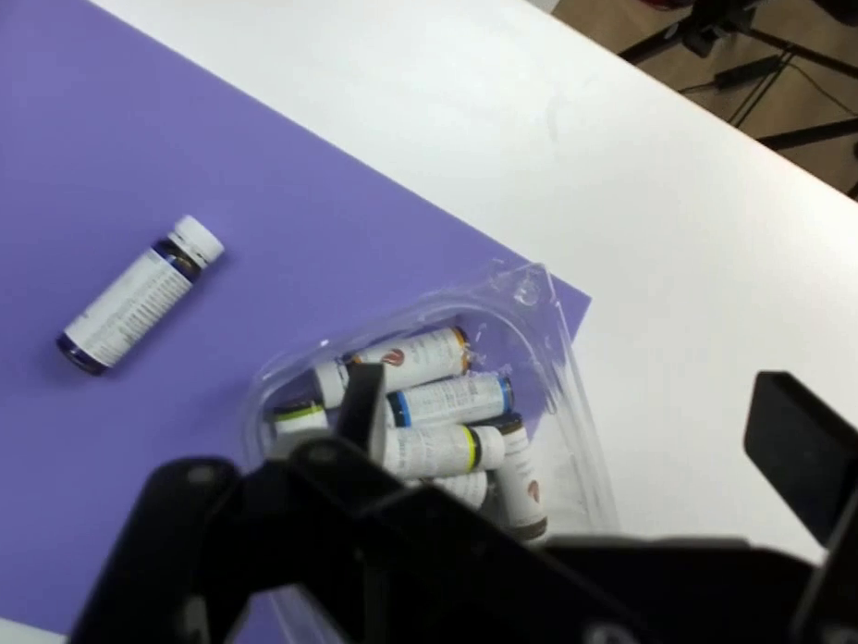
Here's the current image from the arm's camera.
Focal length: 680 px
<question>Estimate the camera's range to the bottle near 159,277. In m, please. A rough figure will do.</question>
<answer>about 0.29 m</answer>
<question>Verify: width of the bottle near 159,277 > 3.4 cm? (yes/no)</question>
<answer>no</answer>
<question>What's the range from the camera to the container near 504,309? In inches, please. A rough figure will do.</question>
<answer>about 15 in</answer>
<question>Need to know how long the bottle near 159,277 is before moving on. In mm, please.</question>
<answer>about 78 mm</answer>
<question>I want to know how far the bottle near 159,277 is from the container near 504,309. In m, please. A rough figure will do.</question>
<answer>about 0.18 m</answer>
